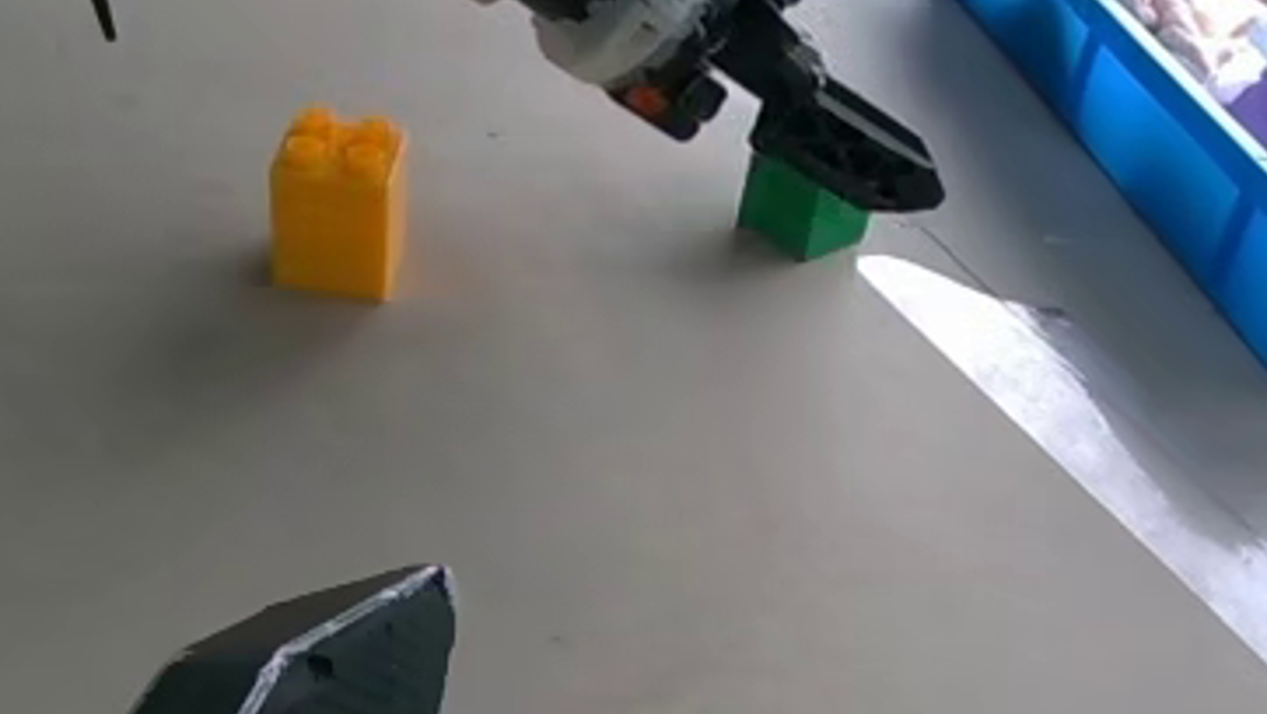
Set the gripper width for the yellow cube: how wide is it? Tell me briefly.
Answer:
Side to side, the width of the yellow cube is about 3.3 centimeters.
